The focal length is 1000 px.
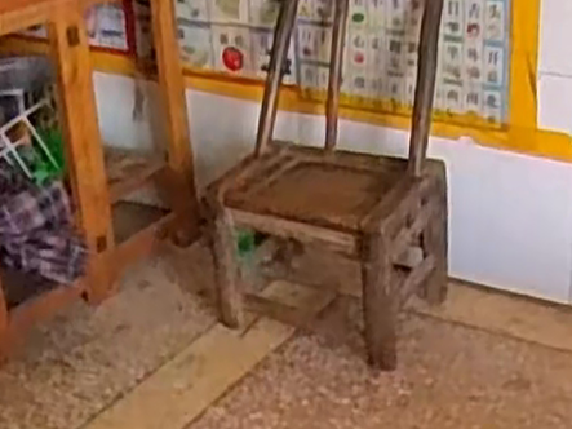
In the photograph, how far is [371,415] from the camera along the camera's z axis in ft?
5.64

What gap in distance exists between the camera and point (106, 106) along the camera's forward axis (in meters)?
2.32

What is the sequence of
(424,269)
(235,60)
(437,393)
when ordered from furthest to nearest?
1. (235,60)
2. (424,269)
3. (437,393)

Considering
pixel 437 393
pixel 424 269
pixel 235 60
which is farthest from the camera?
pixel 235 60

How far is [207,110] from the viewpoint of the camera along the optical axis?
91.19 inches

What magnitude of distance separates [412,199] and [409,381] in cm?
32.7

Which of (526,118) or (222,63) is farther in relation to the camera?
(222,63)

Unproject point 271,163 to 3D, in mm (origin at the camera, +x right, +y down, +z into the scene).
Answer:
(-29, -104, 2053)

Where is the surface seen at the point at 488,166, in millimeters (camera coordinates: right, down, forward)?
(403, -96, 1980)

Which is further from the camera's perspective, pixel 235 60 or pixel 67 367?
pixel 235 60

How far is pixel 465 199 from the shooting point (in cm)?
201.3

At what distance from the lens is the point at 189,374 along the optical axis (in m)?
1.87

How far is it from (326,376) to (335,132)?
0.53 meters

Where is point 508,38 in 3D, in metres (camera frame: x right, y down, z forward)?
(0.417, -0.331, 1.862)

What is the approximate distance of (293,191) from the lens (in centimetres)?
188.5

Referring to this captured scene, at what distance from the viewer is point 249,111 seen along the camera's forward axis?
2.31 m

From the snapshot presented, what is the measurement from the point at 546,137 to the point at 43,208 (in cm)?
95.9

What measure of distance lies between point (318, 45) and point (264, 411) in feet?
2.51

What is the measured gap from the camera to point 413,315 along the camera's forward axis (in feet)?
6.55

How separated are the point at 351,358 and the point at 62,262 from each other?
556 mm

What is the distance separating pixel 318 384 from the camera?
1.81m

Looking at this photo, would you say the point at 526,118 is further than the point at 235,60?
No

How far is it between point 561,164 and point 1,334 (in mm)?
1100
